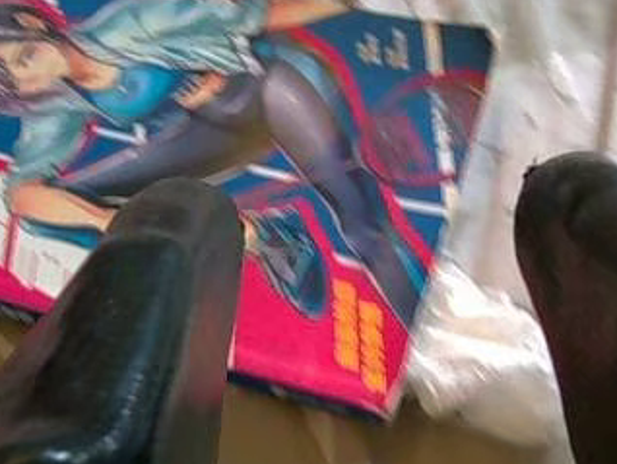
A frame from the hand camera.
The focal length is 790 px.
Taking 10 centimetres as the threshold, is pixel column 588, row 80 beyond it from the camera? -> Yes.
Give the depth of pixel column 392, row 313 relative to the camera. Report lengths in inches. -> Roughly 9.5 inches.
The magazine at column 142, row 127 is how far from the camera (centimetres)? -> Roughly 28.4 centimetres.
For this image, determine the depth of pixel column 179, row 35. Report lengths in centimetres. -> Roughly 30.5 centimetres.
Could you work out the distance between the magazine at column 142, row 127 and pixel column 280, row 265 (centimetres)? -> Roughly 7.5 centimetres.
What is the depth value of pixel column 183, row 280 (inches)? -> Roughly 2.7 inches.
